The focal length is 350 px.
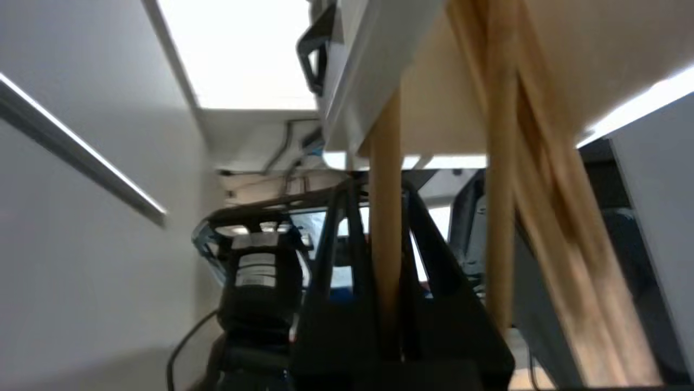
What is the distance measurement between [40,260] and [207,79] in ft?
2.400

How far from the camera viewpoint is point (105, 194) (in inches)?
17.52

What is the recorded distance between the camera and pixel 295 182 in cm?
159.2

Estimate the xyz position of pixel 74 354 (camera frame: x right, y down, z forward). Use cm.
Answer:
(-27.9, 16.1, 35.9)

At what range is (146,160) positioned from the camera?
58.5 cm

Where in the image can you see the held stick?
(385, 228)

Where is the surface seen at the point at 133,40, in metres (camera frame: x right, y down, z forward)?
(-0.343, -0.254, 0.567)

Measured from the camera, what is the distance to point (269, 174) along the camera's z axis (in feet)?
5.014

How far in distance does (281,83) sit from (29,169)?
2.439 ft

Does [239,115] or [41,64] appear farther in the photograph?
[239,115]

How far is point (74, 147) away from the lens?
0.379 metres

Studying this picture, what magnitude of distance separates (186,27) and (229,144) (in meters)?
0.514

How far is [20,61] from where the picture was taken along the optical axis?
307mm

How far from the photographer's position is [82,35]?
0.410m

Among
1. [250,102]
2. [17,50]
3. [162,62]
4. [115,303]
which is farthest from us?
[250,102]

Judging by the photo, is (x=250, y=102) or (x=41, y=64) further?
(x=250, y=102)

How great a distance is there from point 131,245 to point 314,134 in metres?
0.812

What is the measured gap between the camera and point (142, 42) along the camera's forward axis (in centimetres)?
60.7
